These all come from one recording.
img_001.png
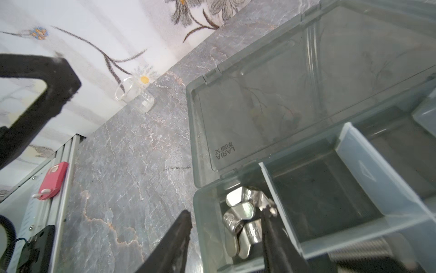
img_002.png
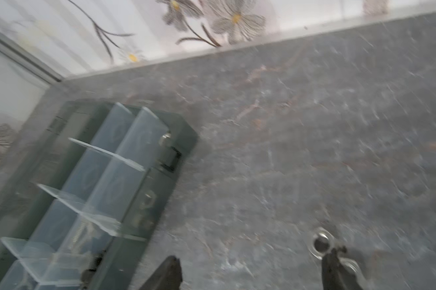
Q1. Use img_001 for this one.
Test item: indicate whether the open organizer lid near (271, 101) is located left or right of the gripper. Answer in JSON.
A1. {"result": "right"}

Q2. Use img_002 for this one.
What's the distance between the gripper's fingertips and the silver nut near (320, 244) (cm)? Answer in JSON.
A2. {"result_cm": 14.8}

